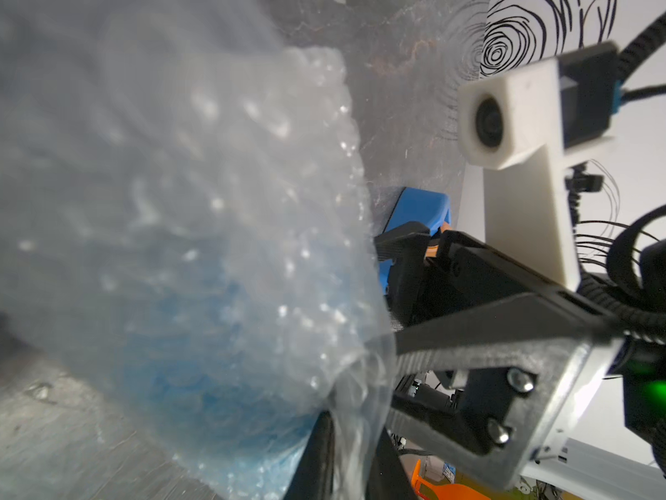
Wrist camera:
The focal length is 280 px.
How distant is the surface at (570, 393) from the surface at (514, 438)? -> ~2.3 cm
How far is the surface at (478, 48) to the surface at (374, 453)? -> ~61.6 cm
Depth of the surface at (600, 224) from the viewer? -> ~50.4 cm
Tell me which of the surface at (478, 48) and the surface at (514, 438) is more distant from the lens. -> the surface at (478, 48)
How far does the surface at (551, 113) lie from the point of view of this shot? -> ~9.5 cm
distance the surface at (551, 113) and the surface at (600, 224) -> ~59.4 cm
